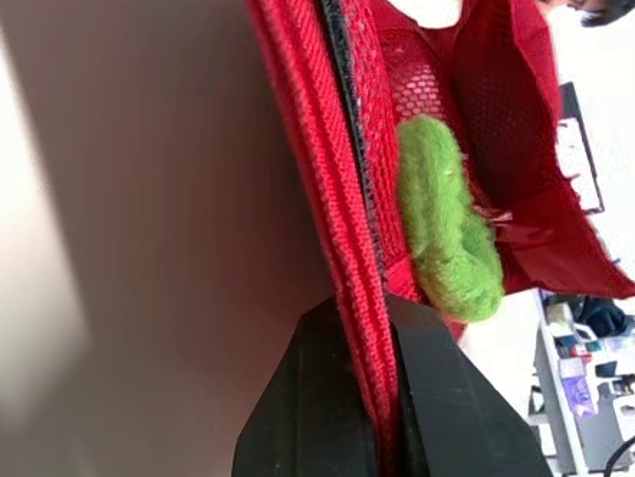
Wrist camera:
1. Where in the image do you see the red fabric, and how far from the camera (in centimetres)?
(x=367, y=345), 6 centimeters
